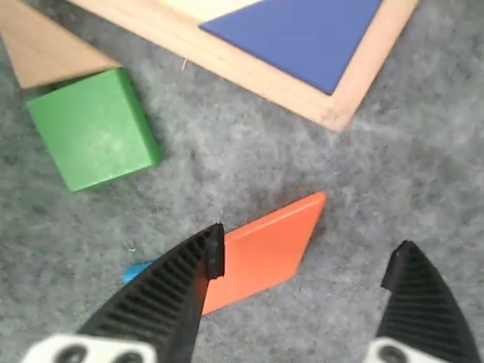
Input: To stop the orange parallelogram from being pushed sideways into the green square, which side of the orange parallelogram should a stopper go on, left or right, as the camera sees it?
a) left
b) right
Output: a)
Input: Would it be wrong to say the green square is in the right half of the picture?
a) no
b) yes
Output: b)
